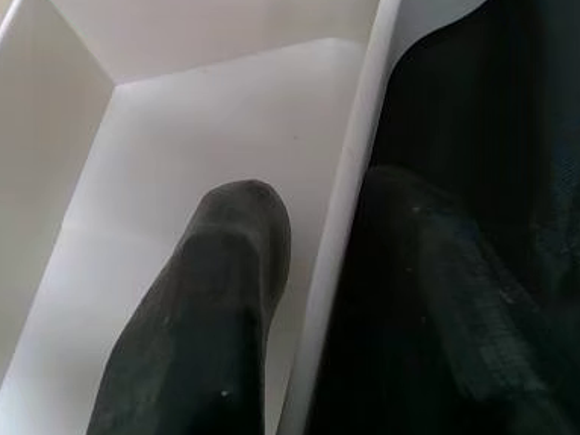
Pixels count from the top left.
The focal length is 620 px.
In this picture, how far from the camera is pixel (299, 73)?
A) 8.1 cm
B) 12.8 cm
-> B)
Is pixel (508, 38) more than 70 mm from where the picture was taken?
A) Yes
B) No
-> A)
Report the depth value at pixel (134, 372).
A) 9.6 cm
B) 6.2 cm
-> B)
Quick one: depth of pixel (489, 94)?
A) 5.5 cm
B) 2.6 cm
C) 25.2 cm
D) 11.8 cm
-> D)
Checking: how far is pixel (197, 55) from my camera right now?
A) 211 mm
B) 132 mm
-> B)
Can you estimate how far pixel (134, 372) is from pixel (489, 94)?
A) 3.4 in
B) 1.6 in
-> A)
